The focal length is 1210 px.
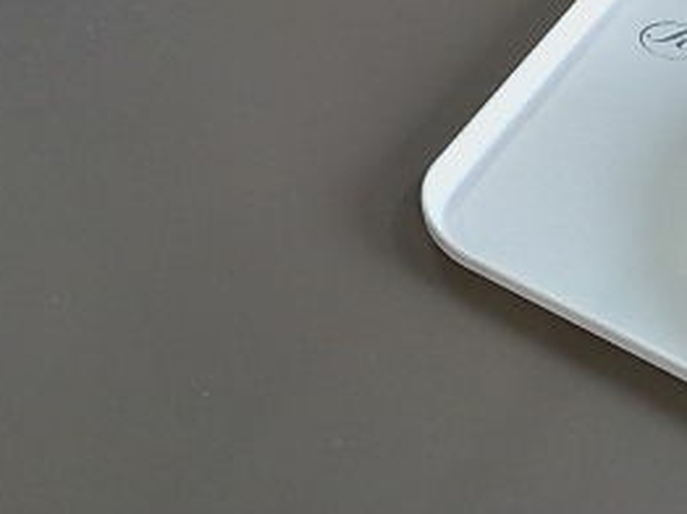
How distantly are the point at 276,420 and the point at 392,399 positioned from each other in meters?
0.040

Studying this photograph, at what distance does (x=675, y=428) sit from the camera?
417mm

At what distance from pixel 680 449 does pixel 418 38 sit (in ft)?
0.719

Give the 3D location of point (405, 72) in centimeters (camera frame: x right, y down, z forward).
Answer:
(2.7, -8.1, 52.4)

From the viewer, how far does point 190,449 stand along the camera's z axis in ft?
1.336

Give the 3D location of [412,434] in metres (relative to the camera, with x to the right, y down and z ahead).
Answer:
(0.023, 0.059, 0.413)

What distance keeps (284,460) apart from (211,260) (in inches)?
3.45

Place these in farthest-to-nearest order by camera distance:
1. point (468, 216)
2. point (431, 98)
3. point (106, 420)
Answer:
point (431, 98) > point (468, 216) > point (106, 420)

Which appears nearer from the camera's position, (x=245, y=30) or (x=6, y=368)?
(x=6, y=368)

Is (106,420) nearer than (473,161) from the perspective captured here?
Yes

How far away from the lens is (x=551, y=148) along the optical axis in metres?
0.496

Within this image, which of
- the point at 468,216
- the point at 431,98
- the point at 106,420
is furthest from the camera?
the point at 431,98

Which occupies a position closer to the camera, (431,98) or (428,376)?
(428,376)

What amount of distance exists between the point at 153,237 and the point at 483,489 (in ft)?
0.512

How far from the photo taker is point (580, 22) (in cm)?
53.7

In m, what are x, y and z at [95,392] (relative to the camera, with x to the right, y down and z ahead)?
(-0.085, 0.046, 0.420)

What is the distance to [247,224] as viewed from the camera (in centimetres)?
46.9

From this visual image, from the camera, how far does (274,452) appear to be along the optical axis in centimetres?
40.7

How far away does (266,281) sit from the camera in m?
0.451

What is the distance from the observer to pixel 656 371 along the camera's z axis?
0.431 m

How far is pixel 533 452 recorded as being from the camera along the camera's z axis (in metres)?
0.410

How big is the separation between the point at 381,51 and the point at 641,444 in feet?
0.692

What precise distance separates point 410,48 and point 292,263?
13.2 cm
